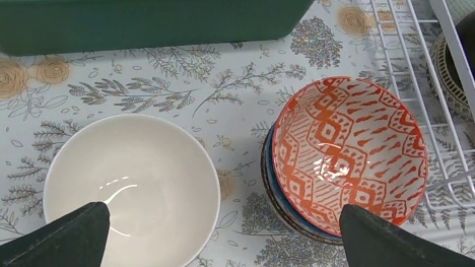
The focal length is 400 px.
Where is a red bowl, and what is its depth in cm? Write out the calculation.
Location: (348, 154)
Edge pixels: (264, 182), (421, 133)
Apparent span = sqrt((421 - 264)^2 + (182 - 133)^2) = 164 px
True span ≈ 12.2 cm
Depth = focal length * true span / apparent span = 400 * 12.2 / 164 = 29.8 cm
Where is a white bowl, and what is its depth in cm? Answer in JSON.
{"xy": [131, 197], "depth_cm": 32.1}
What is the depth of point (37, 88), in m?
0.341
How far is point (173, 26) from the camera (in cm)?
34.5
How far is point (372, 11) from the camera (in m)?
0.450
